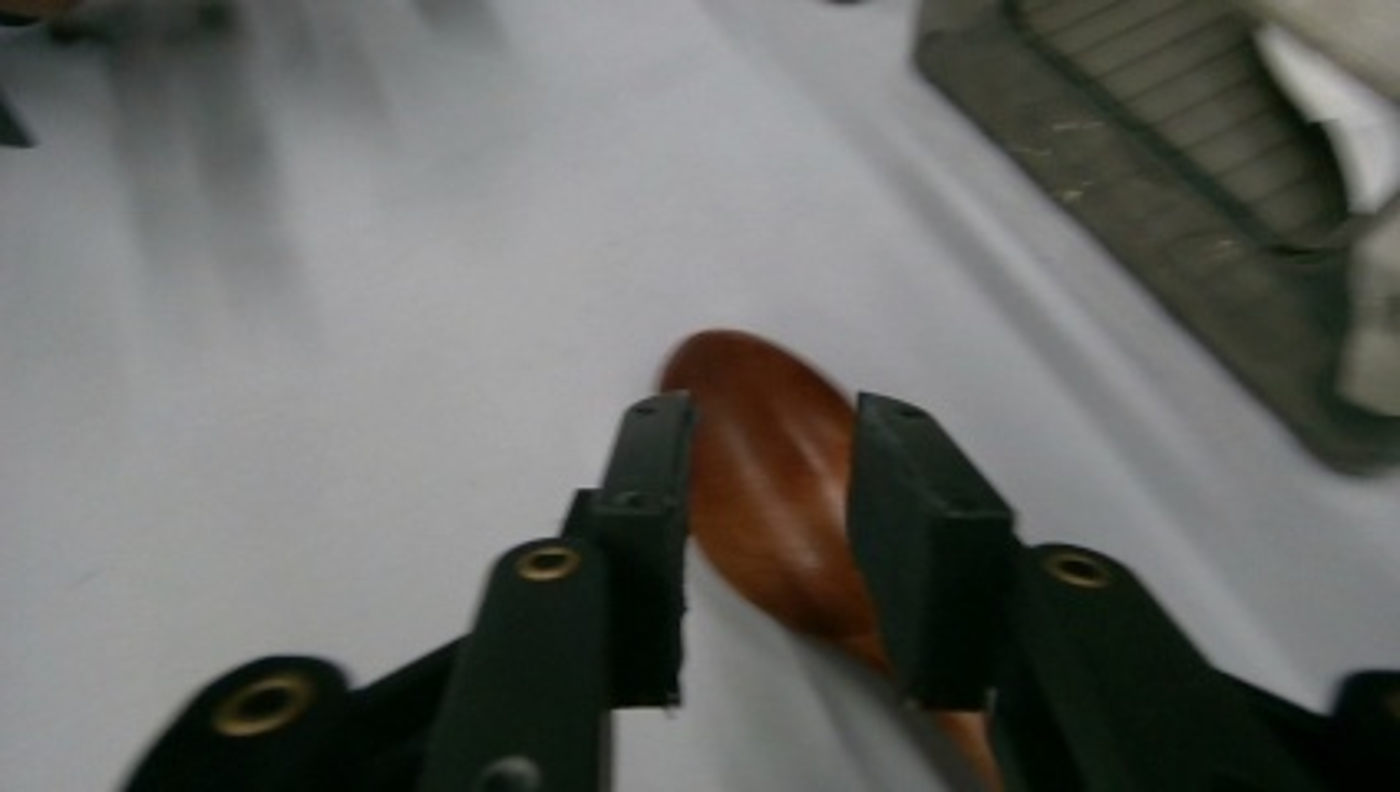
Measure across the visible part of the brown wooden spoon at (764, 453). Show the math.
True size ~ 5.5 cm
Edge pixels: (748, 335), (790, 629)
Apparent size = sqrt((790 - 748)**2 + (629 - 335)**2) = 297 px
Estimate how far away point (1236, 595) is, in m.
0.13
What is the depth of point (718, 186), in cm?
18.8
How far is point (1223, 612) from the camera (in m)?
0.13
